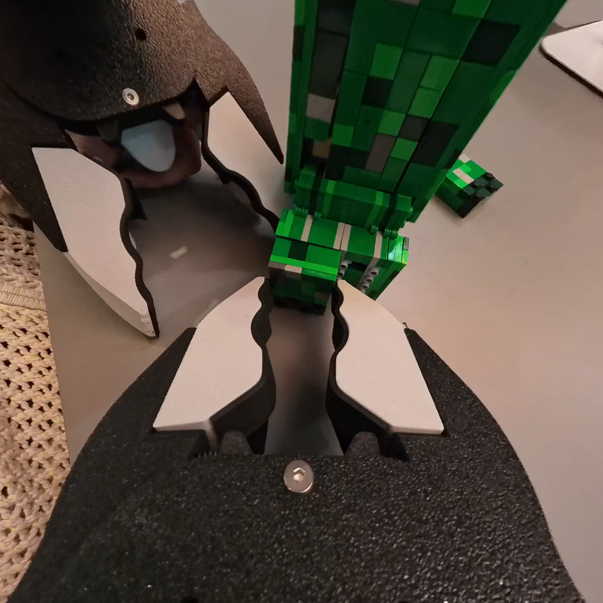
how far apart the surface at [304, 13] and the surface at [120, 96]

8.0 centimeters

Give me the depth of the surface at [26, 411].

16.6 centimeters

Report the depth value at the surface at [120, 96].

10.2 centimeters

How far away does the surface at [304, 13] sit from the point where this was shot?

7.1 centimeters

